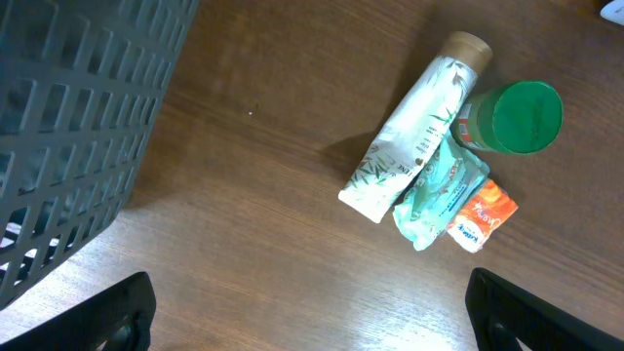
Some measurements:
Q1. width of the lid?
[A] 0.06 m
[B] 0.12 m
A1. A

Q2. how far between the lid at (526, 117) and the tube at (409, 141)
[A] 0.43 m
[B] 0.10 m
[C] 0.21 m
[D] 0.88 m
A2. B

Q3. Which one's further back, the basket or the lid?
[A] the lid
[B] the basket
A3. A

